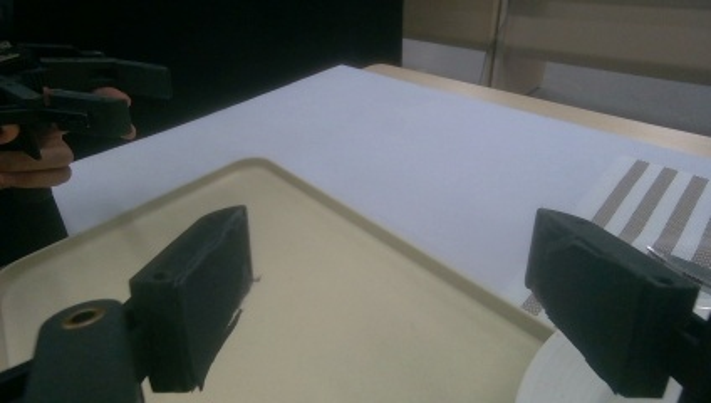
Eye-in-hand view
What's the camera's distance to the spot at pixel (106,59) (mm)? No need to be exact. Just the number.
=> 278
Is the gap between the camera and the spot at pixel (663,41) smaller than 3000 millimeters? Answer yes or no.
=> Yes.
Looking at this photo, what's the depth of the spot at pixel (297,276) (mm)? No need to be exact. Just the number.
=> 283
Depth reading at the spot at pixel (316,361) (mm)? No need to be exact. Just the number.
=> 226
I want to know how far the spot at pixel (430,91) is from the camera. Answer in mm. No need to be exact. Just the number.
=> 549
